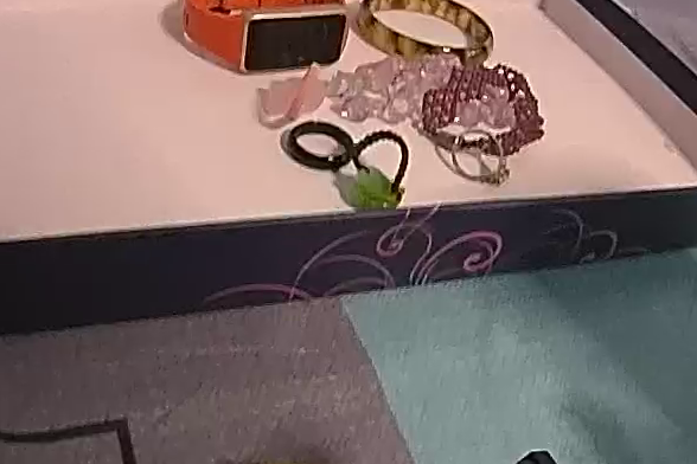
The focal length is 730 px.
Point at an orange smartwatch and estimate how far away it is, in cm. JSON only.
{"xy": [254, 21], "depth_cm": 24.8}
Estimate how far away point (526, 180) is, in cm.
24.2
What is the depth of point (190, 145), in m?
0.23
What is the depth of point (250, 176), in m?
0.22
